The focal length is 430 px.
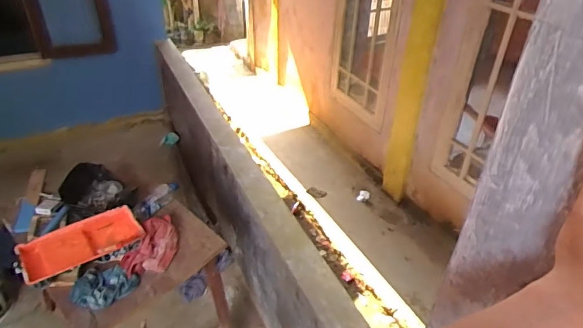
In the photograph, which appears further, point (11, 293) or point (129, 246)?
point (11, 293)

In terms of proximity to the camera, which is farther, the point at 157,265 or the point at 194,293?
the point at 194,293

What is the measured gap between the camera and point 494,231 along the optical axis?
41.7 cm

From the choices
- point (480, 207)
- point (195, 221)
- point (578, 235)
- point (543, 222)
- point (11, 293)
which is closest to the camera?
point (578, 235)

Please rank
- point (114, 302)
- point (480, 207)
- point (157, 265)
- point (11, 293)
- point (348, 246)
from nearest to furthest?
point (480, 207), point (114, 302), point (157, 265), point (11, 293), point (348, 246)

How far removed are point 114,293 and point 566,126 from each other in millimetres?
1119

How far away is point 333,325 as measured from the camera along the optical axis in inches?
44.79

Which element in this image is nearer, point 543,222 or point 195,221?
point 543,222

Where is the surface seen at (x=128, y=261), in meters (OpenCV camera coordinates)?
(-0.470, 0.282, 1.215)

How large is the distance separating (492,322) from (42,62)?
2739mm

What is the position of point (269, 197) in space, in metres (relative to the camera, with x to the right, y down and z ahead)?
(-0.080, 0.117, 1.500)

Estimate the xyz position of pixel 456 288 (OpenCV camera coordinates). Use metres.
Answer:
(0.191, 0.145, 0.501)

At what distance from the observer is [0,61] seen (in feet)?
7.06

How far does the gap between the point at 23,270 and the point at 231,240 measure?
36.45 inches

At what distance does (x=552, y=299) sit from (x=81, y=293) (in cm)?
113.0

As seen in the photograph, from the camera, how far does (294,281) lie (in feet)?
4.09

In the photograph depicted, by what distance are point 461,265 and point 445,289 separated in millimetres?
60

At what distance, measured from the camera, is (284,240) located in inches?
51.26

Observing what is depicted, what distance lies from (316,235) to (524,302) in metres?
2.62

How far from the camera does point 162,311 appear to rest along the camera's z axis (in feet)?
5.65

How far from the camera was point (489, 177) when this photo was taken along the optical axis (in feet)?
1.32

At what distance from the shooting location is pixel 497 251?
1.374 feet

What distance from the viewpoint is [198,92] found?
222.9 centimetres
